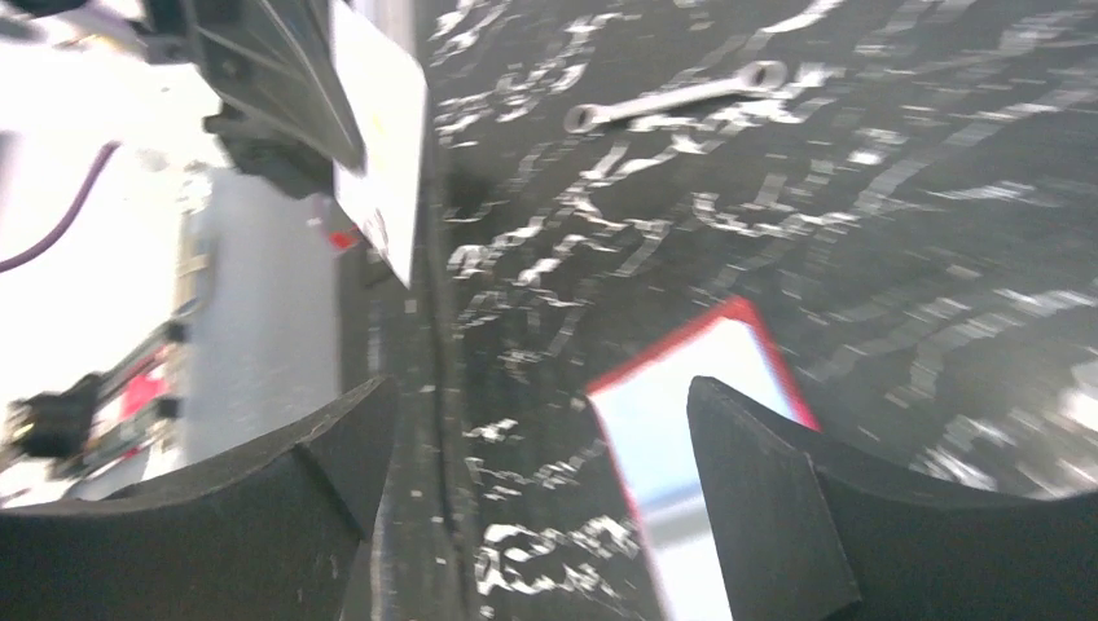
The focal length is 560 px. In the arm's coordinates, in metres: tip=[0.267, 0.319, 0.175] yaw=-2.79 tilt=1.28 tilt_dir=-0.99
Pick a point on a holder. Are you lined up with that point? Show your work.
Holder: pixel (654, 434)
Going straight down, the gripper lands at: (744, 439)
Error right in the image ≈ -0.044 m
Error up in the image ≈ 0.005 m
Image right, in the arm's axes = (cos(yaw), sin(yaw)) = (cos(-2.79), sin(-2.79)) = (-0.939, -0.344)
Image up, in the arm's axes = (-sin(yaw), cos(yaw)) = (0.344, -0.939)
Move = error right × image right + error up × image up = -0.044 × (-0.939, -0.344) + 0.005 × (0.344, -0.939) = (0.043, 0.010) m
Target = tip + move = (0.267, 0.319) + (0.043, 0.010) = (0.310, 0.329) m
Length of the move = √(0.043² + 0.010²) = 0.044 m
Lined up (within 0.02 m)? 0.044 ≥ 0.02, so no
